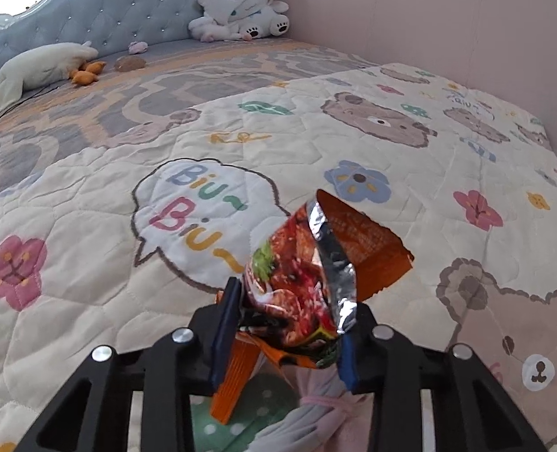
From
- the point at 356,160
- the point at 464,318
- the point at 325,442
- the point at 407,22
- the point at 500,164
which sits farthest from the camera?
the point at 407,22

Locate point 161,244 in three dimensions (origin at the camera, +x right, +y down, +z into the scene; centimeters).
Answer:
(-9.6, 1.6, 21.1)

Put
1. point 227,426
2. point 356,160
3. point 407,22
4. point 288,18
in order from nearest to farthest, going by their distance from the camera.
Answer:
point 227,426, point 356,160, point 407,22, point 288,18

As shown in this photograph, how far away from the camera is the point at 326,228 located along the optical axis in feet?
0.312

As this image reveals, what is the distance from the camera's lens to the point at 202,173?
287 millimetres

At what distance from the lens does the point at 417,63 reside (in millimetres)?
1132

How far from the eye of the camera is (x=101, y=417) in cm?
4.3

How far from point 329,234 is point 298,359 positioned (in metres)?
0.050

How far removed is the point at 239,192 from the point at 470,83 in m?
1.410

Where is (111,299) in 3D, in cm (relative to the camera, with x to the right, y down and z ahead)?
(-12.1, 5.5, 16.8)

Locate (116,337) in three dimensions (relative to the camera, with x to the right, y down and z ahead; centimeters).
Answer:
(-10.7, 7.5, 14.9)

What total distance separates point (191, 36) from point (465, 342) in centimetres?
199.6

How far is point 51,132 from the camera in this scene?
410mm

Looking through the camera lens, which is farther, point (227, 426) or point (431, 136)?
point (431, 136)

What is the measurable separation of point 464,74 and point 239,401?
154.2cm

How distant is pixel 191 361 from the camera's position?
0.072 m

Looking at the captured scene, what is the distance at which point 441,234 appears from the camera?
248 millimetres

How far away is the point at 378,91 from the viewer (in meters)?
0.657

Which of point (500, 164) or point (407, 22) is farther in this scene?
point (407, 22)

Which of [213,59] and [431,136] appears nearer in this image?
[431,136]

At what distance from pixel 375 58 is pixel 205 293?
1608 mm

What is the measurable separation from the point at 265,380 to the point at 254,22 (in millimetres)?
1895

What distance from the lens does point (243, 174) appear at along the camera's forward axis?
291 millimetres
